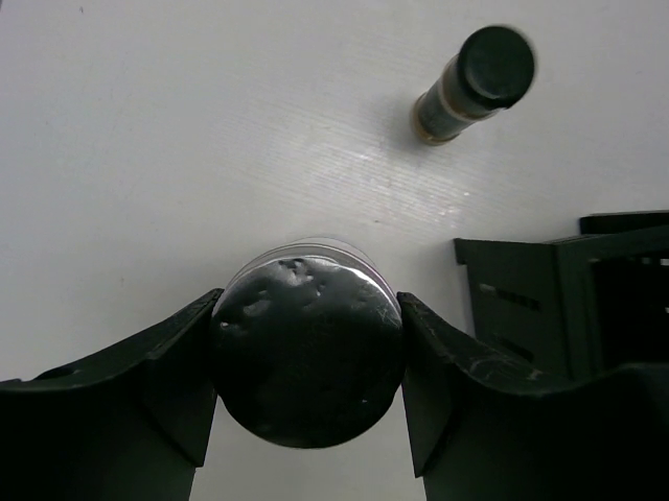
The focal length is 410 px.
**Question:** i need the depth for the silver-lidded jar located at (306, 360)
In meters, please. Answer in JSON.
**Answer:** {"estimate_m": 0.11}

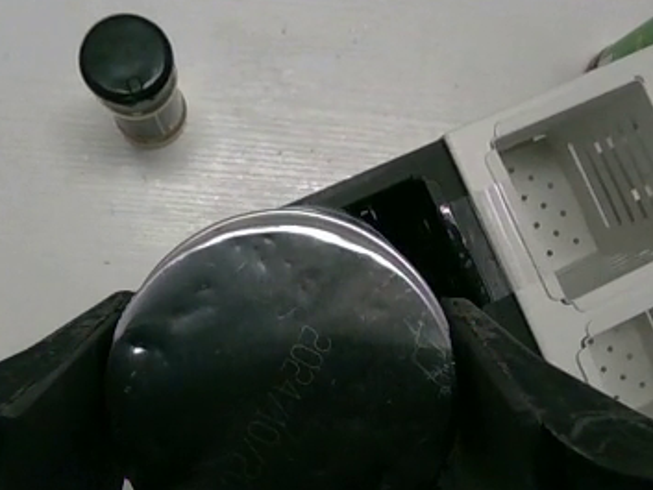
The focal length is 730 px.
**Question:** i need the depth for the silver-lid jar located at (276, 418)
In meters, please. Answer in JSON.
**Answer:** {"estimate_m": 0.12}

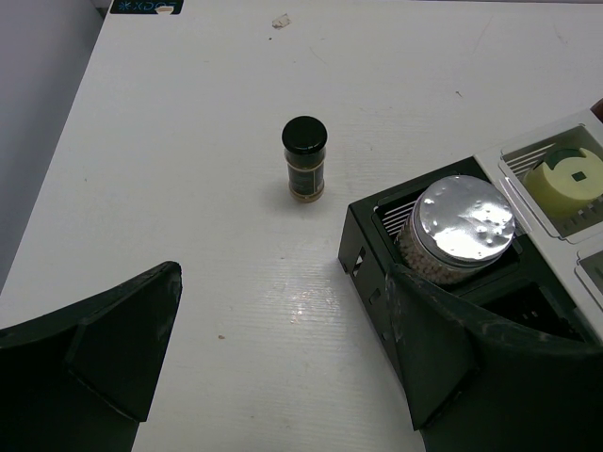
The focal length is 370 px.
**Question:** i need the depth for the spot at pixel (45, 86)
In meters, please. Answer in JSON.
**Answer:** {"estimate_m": 0.49}

